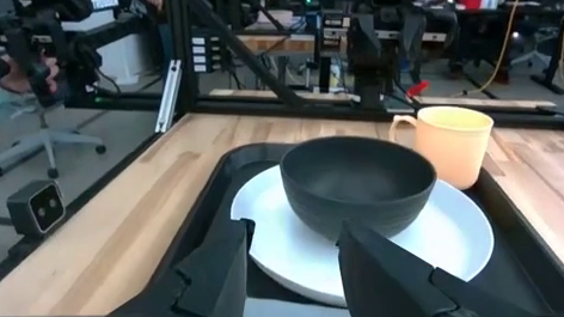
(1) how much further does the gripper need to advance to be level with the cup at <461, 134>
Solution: 33.6 cm
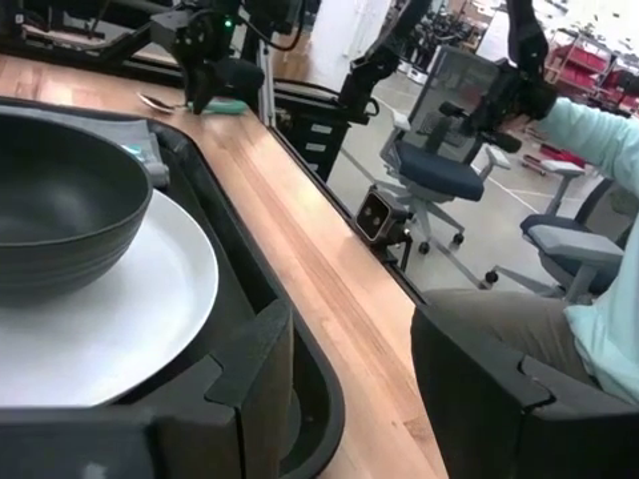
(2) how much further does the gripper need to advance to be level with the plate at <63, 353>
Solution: 11.6 cm
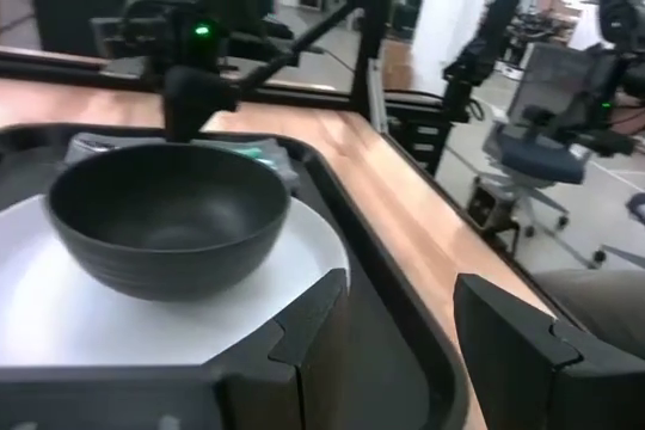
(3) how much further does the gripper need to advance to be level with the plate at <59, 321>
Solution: 10.9 cm
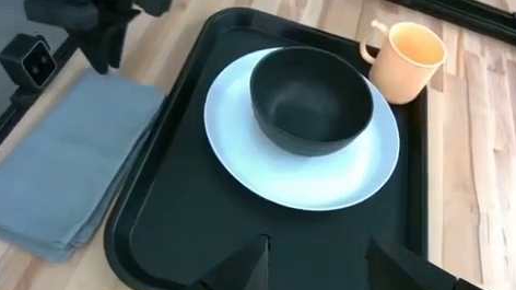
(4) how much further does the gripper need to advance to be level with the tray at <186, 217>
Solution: 27.1 cm
